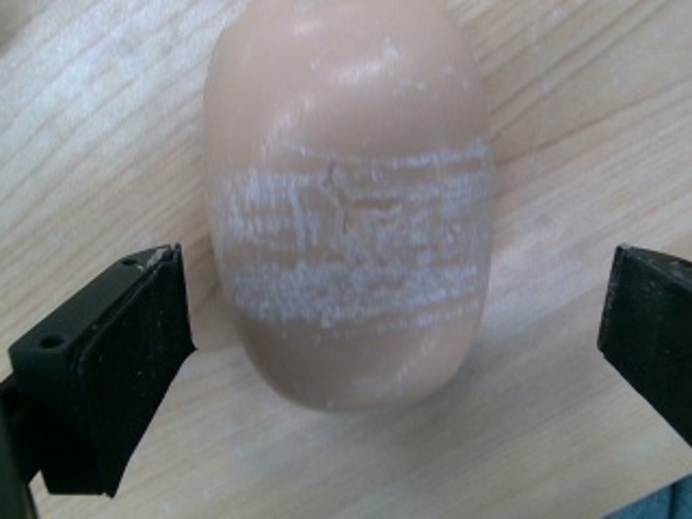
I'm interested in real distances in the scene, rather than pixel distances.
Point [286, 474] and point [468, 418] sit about 0.06 m from each other.
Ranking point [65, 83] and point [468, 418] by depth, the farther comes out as point [468, 418].
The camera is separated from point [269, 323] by 0.09 m.
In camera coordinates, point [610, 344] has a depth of 0.10 m.
